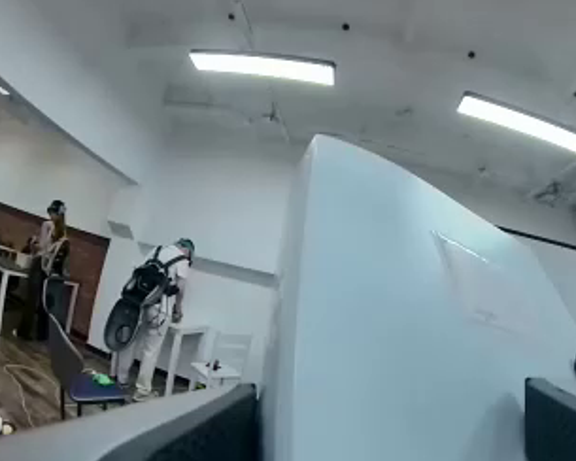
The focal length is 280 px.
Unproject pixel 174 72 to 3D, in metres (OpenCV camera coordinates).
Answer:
(-1.445, -1.840, 3.363)

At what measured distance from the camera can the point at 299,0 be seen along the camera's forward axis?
6.888 ft

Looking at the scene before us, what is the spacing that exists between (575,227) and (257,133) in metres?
4.732

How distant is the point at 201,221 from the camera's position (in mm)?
3706

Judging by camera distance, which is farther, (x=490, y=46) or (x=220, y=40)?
(x=220, y=40)

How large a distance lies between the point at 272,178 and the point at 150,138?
168.0 cm

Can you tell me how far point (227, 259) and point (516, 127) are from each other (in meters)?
3.286

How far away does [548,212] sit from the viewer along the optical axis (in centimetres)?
283.5

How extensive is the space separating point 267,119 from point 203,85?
1122 mm

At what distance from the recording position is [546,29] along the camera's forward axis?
1313mm

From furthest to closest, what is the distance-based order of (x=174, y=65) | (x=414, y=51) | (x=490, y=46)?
(x=174, y=65), (x=414, y=51), (x=490, y=46)

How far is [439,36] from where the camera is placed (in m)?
1.879

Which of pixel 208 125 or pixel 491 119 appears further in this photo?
pixel 208 125

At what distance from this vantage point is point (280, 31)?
2.445m

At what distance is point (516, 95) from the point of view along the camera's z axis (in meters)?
1.966

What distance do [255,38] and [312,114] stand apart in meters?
1.076

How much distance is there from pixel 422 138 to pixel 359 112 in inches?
31.74

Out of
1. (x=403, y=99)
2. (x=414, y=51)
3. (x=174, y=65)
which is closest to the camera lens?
(x=414, y=51)

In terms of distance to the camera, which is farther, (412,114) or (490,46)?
(412,114)

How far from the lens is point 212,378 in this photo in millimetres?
2795

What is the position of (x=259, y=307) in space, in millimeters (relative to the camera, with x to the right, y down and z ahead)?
(-353, 883, 3403)

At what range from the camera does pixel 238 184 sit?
373.0 cm

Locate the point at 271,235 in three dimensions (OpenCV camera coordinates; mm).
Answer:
(-202, 55, 3502)
